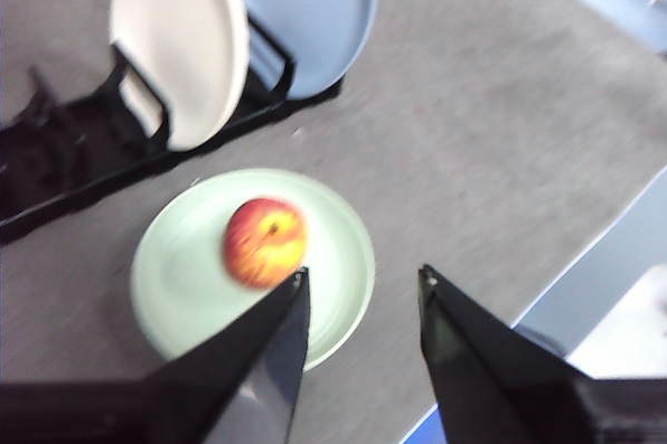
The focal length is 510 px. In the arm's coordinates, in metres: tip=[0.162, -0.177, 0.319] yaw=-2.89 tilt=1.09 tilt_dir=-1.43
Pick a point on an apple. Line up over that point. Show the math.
Apple: pixel (264, 241)
Spot straight below the gripper: below the image
Gap right in the image ≈ -0.035 m
Gap up in the image ≈ 0.174 m
Image right, in the arm's axes = (cos(yaw), sin(yaw)) = (cos(-2.89), sin(-2.89)) = (-0.969, -0.249)
Image up, in the arm's axes = (-sin(yaw), cos(yaw)) = (0.249, -0.969)
Move = gap right × image right + gap up × image up = -0.035 × (-0.969, -0.249) + 0.174 × (0.249, -0.969) = (0.077, -0.160) m
Target = tip + move = (0.162, -0.177) + (0.077, -0.160) = (0.239, -0.337) m
Length of the move = √(0.077² + (-0.160)²) = 0.178 m
Lined up before moving (within 0.02 m)? 0.178 ≥ 0.02, so no
